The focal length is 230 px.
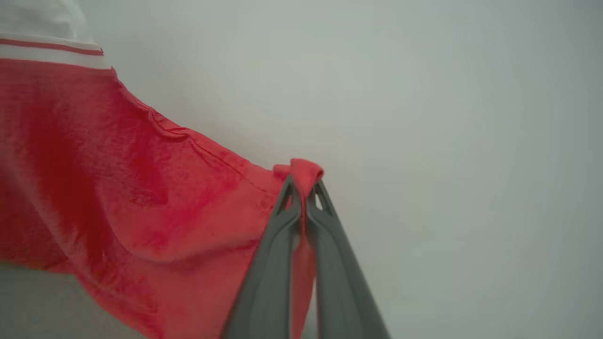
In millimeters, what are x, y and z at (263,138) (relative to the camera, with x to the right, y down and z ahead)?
(-45, -34, 281)

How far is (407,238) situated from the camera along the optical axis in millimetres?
297

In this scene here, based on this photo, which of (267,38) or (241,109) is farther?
(241,109)

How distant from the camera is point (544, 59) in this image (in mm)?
223

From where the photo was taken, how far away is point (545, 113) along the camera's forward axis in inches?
9.19

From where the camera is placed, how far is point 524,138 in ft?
0.77

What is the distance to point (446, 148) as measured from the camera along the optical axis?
0.23 meters

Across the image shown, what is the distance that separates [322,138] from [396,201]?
113 mm

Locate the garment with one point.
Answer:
(123, 188)

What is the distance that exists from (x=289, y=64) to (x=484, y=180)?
0.23 meters

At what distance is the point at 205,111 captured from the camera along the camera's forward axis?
289mm

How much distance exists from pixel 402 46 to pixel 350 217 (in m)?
0.21

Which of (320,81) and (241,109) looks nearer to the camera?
(320,81)

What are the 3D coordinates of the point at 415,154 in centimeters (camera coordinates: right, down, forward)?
(12.0, -1.2, 23.8)

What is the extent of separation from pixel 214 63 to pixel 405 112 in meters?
0.21

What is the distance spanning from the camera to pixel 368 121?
0.779 ft

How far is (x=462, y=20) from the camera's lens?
0.23m
